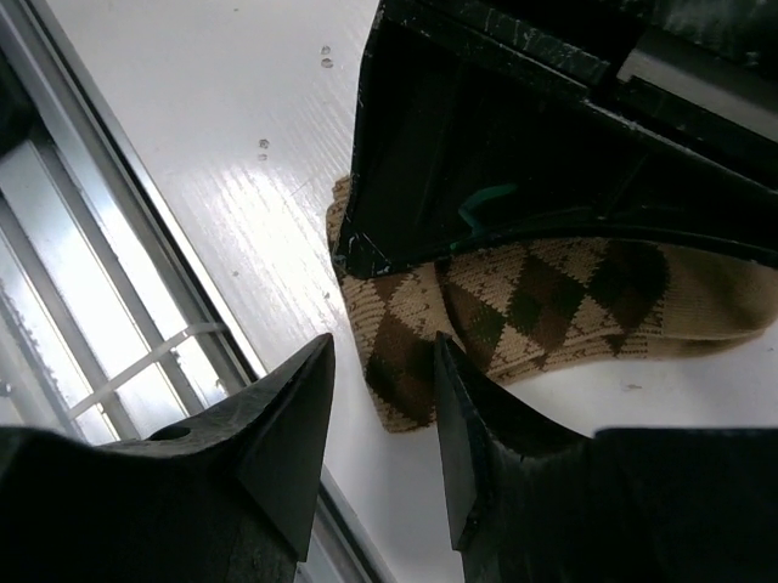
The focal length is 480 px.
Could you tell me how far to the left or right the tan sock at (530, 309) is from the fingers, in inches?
right by 1.9 inches
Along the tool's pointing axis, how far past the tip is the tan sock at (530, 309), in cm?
around 1.7 centimeters
